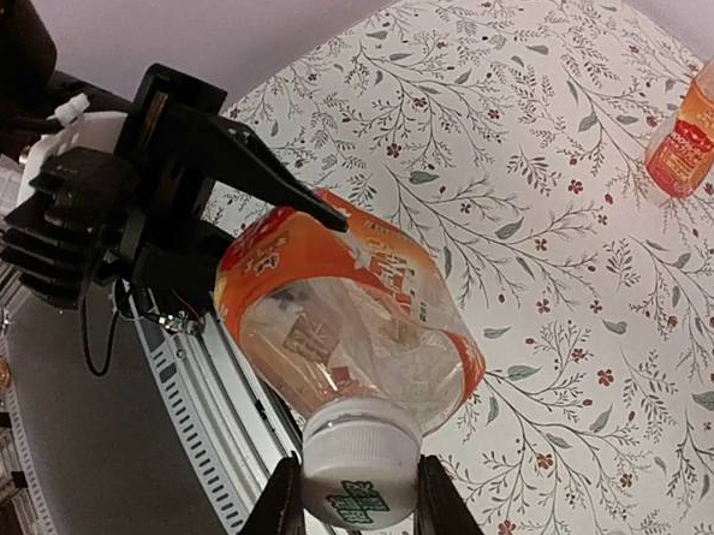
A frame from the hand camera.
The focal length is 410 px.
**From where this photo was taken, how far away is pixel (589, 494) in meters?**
It's 0.297 m away.

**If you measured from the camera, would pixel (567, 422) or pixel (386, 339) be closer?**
That would be pixel (386, 339).

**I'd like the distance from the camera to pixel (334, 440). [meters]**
Pixel (334, 440) sits about 0.088 m away.

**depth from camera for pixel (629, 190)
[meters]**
The depth is 0.369 m.

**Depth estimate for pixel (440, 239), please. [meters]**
Roughly 0.409 m.

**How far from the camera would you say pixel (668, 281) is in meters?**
Roughly 0.332 m from the viewpoint.

